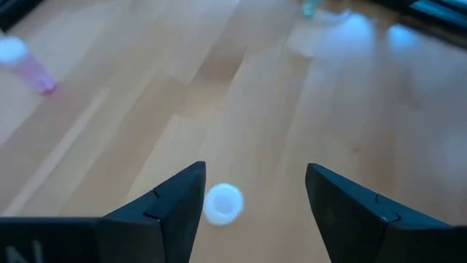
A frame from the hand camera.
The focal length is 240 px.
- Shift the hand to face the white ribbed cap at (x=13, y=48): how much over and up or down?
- 22.5 cm left, 5.5 cm up
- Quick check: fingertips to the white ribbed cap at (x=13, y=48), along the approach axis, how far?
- about 14.3 cm
